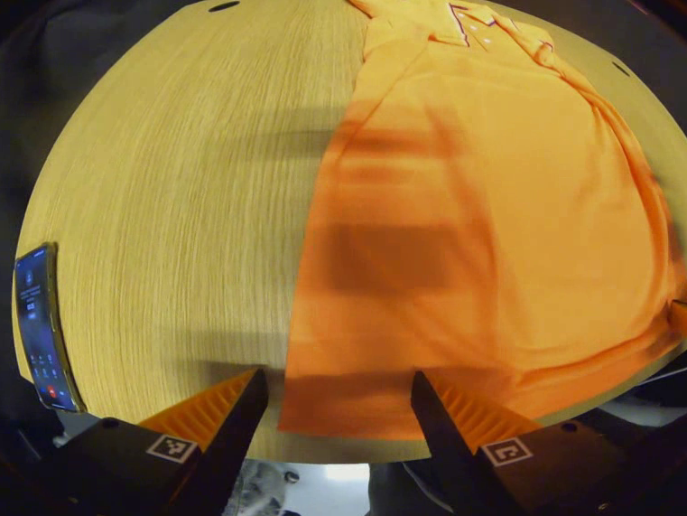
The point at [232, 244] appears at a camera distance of 16.1 cm.
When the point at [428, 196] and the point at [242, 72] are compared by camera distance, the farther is the point at [242, 72].
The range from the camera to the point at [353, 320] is 15.1 cm.
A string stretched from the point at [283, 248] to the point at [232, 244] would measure 3.2 cm.
